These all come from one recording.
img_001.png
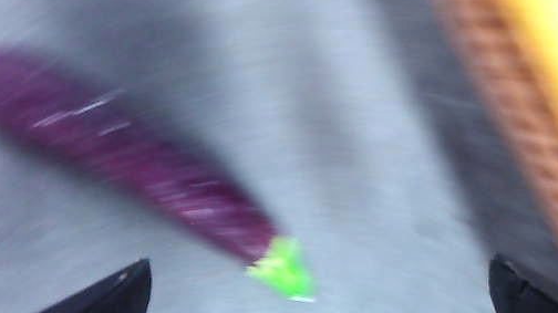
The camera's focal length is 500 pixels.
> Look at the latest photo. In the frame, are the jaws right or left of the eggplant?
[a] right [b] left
a
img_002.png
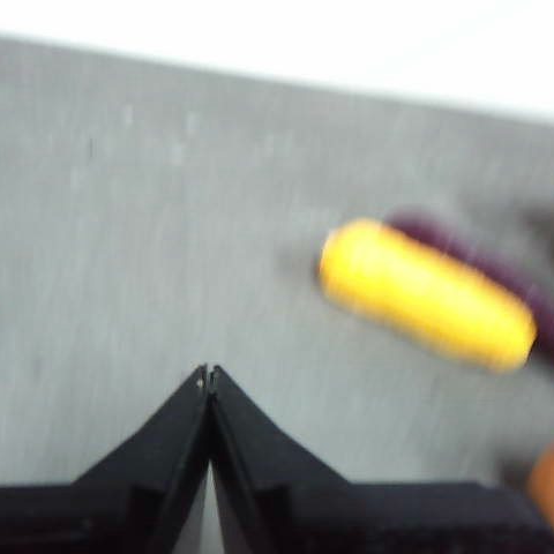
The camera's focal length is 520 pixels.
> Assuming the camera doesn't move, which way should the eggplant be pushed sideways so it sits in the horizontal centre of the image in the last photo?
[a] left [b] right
a
